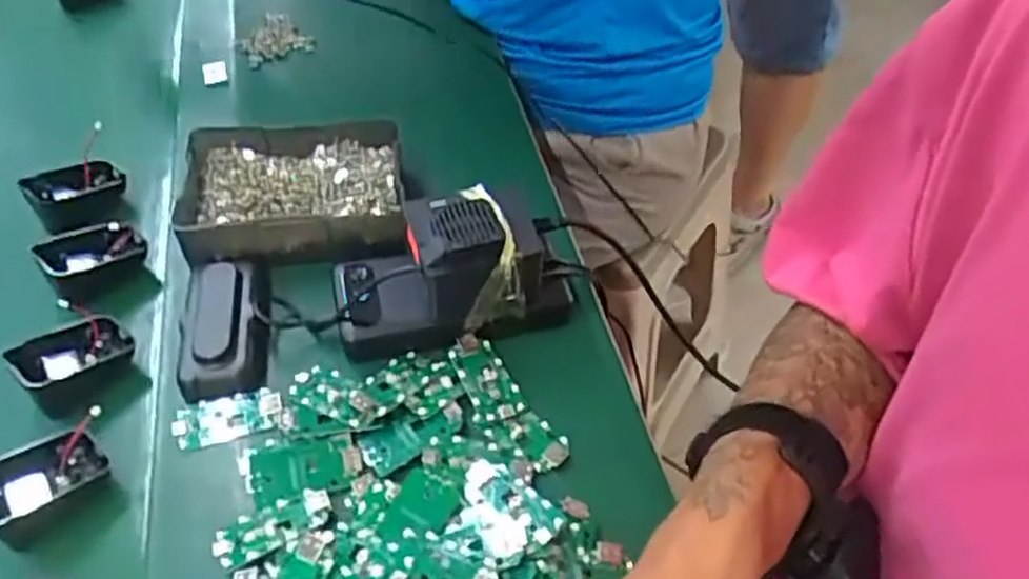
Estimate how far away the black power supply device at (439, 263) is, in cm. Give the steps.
Edges: (337, 326), (569, 281)
True span ≈ 15.5 cm
Span in pixels = √((569 − 337)² + (326 − 281)²) = 236 px
Focal length ≈ 820 px
Depth = focal length × true span ÷ span in pixels = 820 × 15.5 ÷ 236 = 53.9 cm
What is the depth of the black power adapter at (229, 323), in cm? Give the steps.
Edges: (223, 261), (223, 396)
True span ≈ 8.9 cm
Span in pixels = 396 − 261 = 135 px
Depth = focal length × true span ÷ span in pixels = 820 × 8.9 ÷ 135 = 54.1 cm
